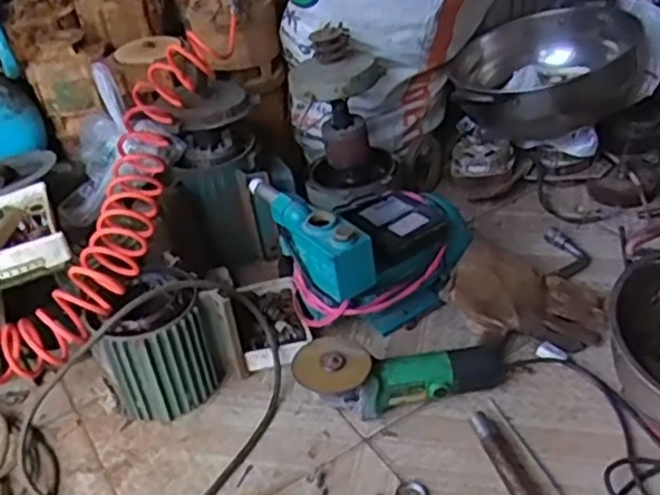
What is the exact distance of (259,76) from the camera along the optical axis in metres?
1.350

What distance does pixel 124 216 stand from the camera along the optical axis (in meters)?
1.040

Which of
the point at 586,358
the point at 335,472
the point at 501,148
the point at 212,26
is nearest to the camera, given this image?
the point at 335,472

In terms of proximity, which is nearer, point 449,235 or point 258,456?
point 258,456

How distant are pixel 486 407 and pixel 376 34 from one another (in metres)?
0.654

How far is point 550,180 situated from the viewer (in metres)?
1.452

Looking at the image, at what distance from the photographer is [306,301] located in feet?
3.640

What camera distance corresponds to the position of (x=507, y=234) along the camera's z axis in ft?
4.407

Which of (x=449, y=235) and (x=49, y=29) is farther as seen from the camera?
(x=49, y=29)

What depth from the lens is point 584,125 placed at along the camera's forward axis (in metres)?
1.360

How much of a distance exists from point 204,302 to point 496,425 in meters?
0.427

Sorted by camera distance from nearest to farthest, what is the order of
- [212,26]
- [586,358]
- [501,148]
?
[586,358]
[212,26]
[501,148]

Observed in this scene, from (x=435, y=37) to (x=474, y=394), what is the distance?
66.3 centimetres

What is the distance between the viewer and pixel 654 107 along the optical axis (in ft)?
4.881

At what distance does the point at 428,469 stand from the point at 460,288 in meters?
0.297

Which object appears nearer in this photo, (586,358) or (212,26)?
(586,358)

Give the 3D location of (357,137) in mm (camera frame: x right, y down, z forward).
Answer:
(48, -193, 1289)

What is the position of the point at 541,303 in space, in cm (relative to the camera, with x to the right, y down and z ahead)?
(32.0, 8.5, 110.5)

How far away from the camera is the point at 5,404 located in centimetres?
107.1

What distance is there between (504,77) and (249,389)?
844 millimetres

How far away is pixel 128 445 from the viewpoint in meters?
1.006

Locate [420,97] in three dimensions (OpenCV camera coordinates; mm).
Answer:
(185, -306, 1490)

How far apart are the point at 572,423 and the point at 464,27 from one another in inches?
32.09
